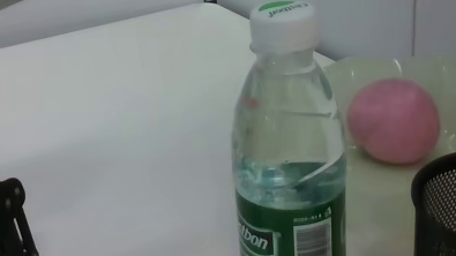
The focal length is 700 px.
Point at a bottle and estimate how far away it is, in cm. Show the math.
Location: (288, 128)
Edge pixels: (233, 167), (344, 162)
Size in pixels = √((344 - 233)² + (167 - 162)²) = 111 px
Physical size ≈ 5.6 cm
Distance = focal length · physical size / size in pixels = 700 · 5.6 / 111 = 35.3 cm
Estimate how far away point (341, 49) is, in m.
0.736
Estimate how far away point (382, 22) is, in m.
0.661
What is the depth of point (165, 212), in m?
0.508
